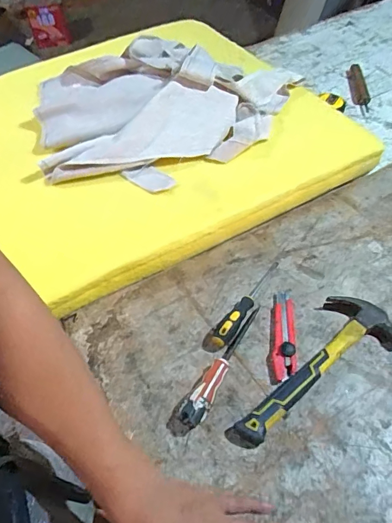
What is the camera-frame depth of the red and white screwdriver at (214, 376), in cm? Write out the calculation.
Opposite edges: (259, 307), (166, 426)
Actual size parallel to the image plane ~ 20.7 cm
Size in pixels = sqrt((259 - 166)**2 + (426 - 307)**2) = 151 px
Focal length ~ 420 px
Depth = focal length * actual size / size in pixels = 420 * 20.7 / 151 = 57.6 cm
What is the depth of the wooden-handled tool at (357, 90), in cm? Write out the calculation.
Opposite edges: (350, 67), (365, 116)
Actual size parallel to the image plane ~ 12.6 cm
Size in pixels = sqrt((365 - 350)**2 + (116 - 67)**2) = 51 px
Depth = focal length * actual size / size in pixels = 420 * 12.6 / 51 = 103.8 cm
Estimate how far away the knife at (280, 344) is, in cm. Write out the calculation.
Opposite edges: (281, 293), (281, 382)
Actual size parallel to the image plane ~ 13.1 cm
Size in pixels = 382 - 293 = 89 px
Depth = focal length * actual size / size in pixels = 420 * 13.1 / 89 = 61.8 cm
